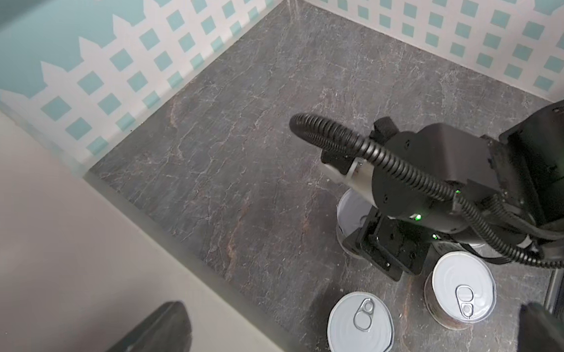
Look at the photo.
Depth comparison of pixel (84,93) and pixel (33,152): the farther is pixel (84,93).
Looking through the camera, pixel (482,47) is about 58.4 centimetres away.
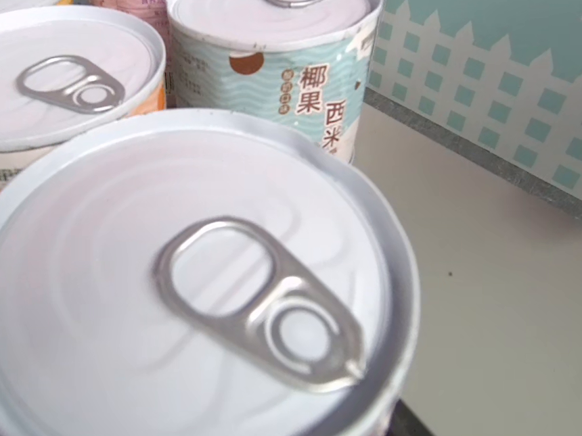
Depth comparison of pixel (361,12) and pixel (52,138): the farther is pixel (361,12).
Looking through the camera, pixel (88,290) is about 6.9 centimetres away.
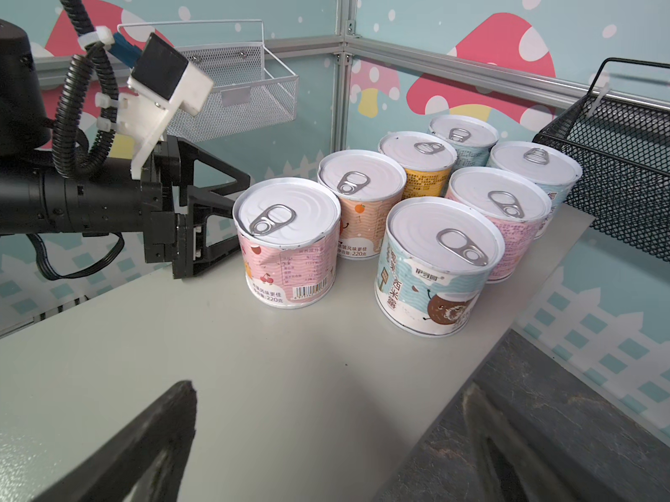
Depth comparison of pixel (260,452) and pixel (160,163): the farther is pixel (160,163).
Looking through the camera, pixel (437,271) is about 16.5 centimetres away.
